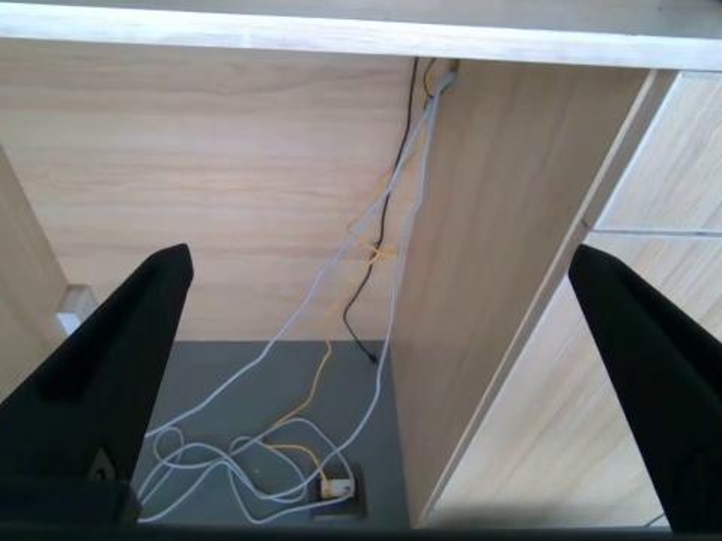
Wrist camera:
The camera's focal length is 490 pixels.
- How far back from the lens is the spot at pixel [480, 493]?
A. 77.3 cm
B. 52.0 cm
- A
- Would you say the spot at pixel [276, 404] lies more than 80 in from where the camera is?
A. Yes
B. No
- B
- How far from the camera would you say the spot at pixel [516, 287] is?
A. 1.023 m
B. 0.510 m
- B
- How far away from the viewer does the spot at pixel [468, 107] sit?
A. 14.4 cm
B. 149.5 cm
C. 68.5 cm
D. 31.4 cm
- C
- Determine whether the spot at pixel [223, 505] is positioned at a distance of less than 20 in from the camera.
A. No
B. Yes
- A
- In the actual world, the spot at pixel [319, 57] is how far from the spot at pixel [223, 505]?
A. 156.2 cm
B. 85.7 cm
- B
